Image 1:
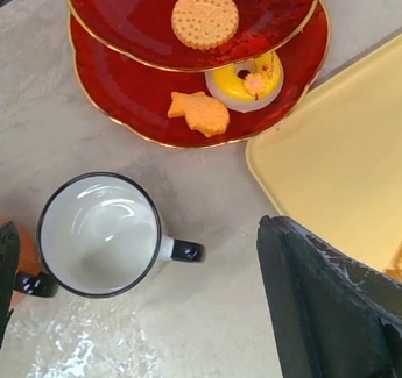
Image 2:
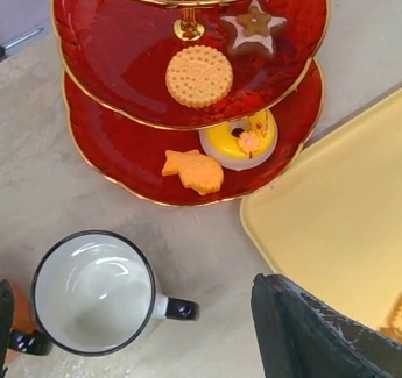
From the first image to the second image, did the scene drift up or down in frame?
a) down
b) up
a)
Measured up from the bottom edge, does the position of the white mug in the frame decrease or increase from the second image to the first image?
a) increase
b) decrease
a)
